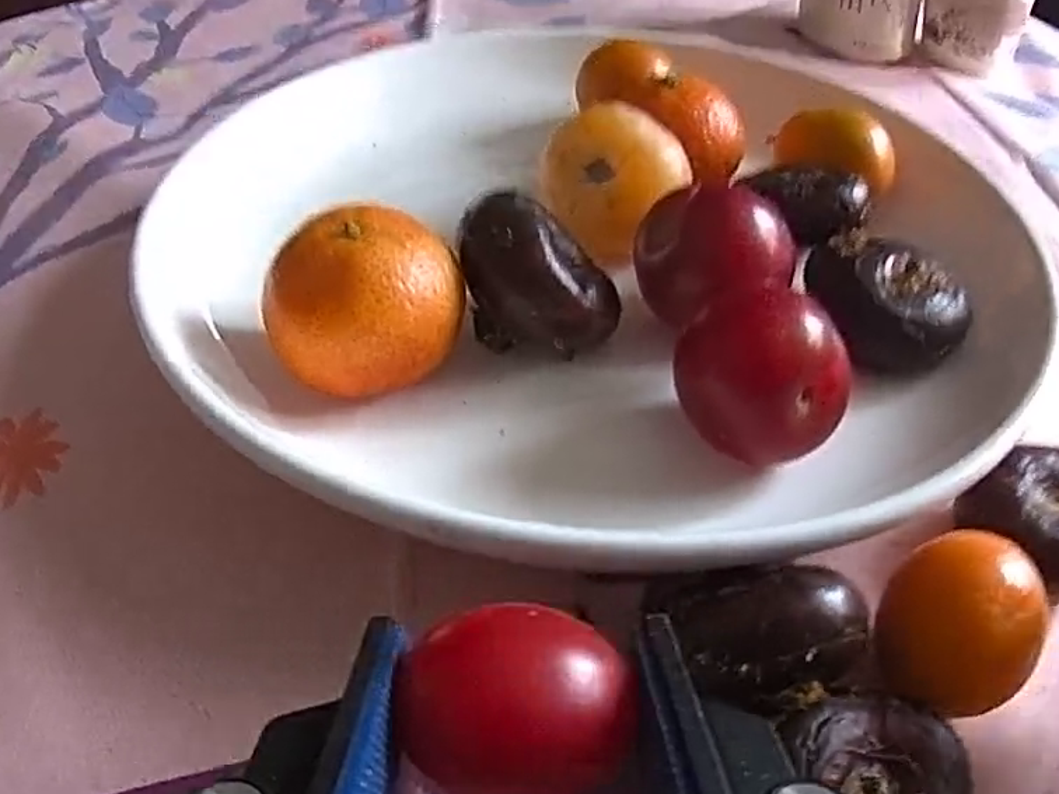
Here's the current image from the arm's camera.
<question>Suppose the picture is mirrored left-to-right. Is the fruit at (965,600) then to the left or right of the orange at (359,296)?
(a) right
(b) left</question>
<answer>(b) left</answer>
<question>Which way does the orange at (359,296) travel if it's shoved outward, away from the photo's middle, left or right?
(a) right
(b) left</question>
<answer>(b) left</answer>
